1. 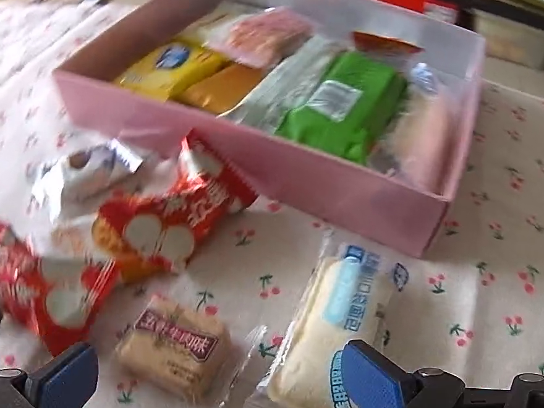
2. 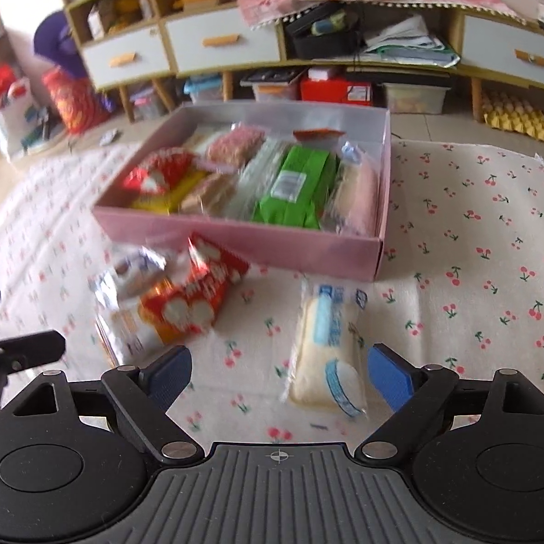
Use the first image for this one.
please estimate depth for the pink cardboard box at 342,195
That's 0.223 m.

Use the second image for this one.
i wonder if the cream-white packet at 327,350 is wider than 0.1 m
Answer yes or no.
No.

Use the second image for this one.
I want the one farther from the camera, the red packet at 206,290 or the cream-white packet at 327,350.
The farther one is the red packet.

